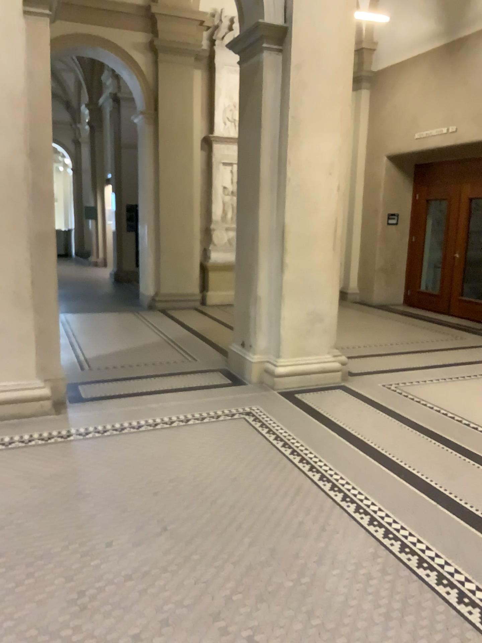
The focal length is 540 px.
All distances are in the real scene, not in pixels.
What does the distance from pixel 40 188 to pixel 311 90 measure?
8.11 ft

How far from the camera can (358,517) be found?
2809 mm

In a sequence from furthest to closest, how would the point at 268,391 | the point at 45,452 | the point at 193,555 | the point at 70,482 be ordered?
the point at 268,391 → the point at 45,452 → the point at 70,482 → the point at 193,555

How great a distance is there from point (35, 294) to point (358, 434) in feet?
8.63

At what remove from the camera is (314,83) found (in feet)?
15.7

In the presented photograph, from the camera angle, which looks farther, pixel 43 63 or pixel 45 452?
pixel 43 63

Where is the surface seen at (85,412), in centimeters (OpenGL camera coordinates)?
(-121, -76, -422)

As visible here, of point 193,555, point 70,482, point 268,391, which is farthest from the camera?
point 268,391

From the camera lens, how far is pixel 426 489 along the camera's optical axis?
3.11 metres

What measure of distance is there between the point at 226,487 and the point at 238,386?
73.0 inches

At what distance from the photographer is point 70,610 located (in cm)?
212

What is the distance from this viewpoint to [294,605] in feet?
7.13

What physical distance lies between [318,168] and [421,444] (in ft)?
8.35

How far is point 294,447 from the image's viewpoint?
367 centimetres

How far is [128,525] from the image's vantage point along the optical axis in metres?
2.71

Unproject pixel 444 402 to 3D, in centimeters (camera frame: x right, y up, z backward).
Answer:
(173, -74, -457)

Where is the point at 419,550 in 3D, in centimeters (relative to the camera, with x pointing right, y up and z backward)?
(84, -111, -255)

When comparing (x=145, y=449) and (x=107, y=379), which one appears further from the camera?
(x=107, y=379)

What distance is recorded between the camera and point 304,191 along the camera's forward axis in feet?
16.1

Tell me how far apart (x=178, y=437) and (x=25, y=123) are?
8.23ft

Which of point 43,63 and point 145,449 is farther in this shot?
point 43,63

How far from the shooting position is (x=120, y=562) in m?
2.42

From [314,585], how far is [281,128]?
365 centimetres
